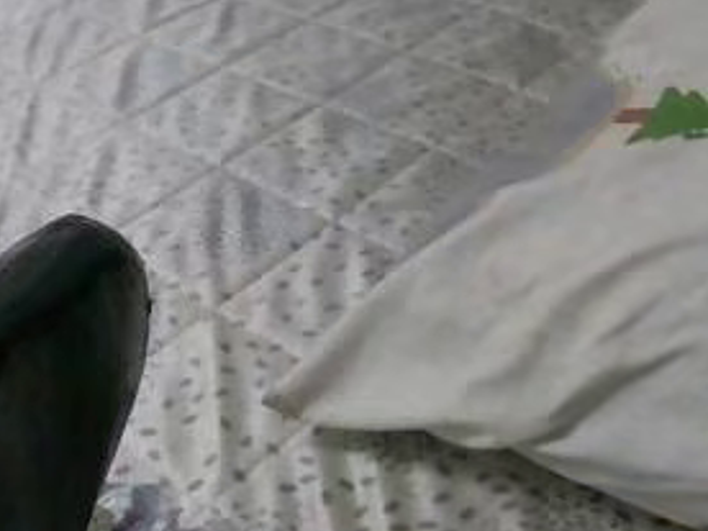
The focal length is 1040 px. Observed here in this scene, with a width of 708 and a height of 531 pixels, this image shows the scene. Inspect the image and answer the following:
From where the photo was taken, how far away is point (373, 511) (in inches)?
18.55

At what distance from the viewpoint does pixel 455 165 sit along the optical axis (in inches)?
26.14

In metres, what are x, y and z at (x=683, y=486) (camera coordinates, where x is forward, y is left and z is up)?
(0.408, -0.129, -0.086)

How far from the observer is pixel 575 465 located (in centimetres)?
43.1

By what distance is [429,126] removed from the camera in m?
0.699

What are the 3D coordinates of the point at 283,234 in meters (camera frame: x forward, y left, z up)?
(0.622, 0.042, 0.018)

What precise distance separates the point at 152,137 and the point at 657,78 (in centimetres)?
35.9

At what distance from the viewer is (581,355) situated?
1.393 feet

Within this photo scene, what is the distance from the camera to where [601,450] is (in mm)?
423

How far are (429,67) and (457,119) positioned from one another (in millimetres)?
72

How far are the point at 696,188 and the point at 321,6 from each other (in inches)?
18.73

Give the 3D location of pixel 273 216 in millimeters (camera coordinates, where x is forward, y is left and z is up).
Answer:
(636, 49, 30)

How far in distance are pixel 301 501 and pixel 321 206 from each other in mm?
216

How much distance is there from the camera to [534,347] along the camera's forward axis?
434 mm

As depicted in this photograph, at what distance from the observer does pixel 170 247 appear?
0.621 meters

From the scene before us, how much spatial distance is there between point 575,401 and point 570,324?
0.031 m

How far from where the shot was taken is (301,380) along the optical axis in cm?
47.9

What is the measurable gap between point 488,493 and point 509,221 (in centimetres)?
12.4
